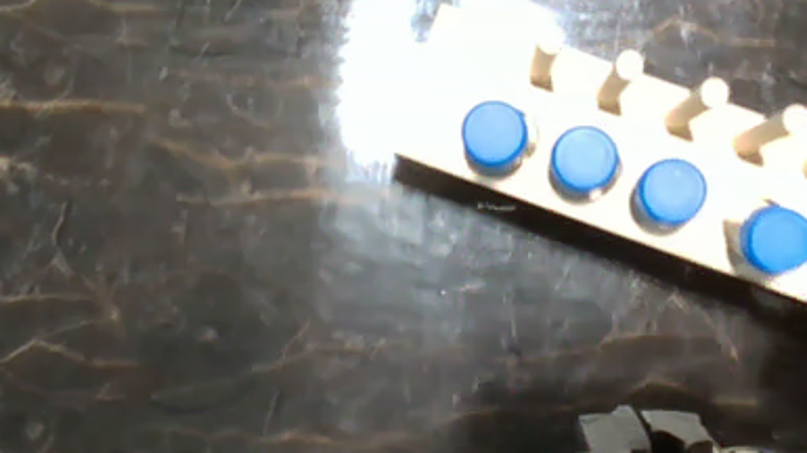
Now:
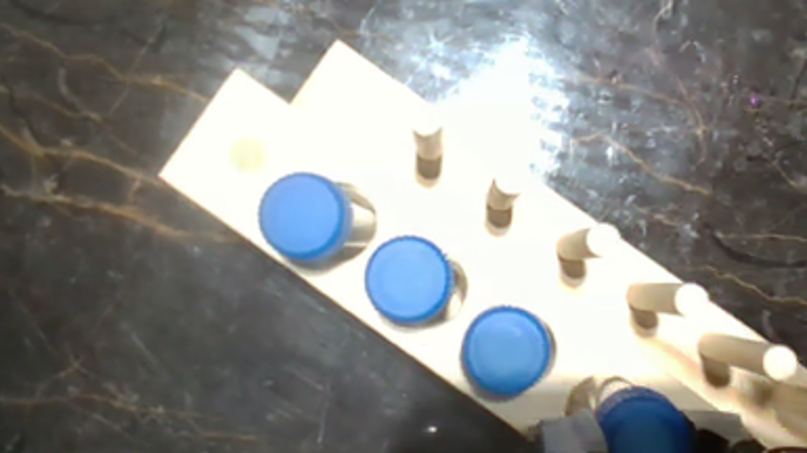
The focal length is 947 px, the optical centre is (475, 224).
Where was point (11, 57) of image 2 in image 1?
[185, 95]
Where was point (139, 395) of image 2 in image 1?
[362, 335]
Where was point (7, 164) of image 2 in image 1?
[207, 181]
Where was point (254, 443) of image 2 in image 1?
[464, 347]
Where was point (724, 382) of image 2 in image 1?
out of view
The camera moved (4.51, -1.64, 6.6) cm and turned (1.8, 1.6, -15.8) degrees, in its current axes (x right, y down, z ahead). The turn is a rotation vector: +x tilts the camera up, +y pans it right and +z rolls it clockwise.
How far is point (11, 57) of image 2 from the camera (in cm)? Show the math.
Same point in image 1: (185, 95)
Lens distortion: small
Without the rotation = (185, 95) rotated by (-1.8, -1.6, 15.8) degrees = (200, 46)
Shift in x = 200 - 11 = 189 px
Pixels from centre = 200 - 475 = -275 px
Depth = (focal length * move right - pixels from centre * move ahead) / shift = (947 * 4.51 - (-275) * 6.6) / 189 = (4270.97 - (-1815)) / 189 = 6085.97 / 189 = 32.2 cm
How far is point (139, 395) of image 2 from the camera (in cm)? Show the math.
Same point in image 1: (362, 335)
Lens distortion: small
Without the rotation = (362, 335) rotated by (-1.8, -1.6, 15.8) degrees = (305, 326)
Shift in x = 305 - 139 = 166 px
Pixels from centre = 305 - 475 = -170 px
Depth = (focal length * move right - pixels from centre * move ahead) / shift = (947 * 4.51 - (-170) * 6.6) / 166 = (4270.97 - (-1122)) / 166 = 5392.97 / 166 = 32.5 cm
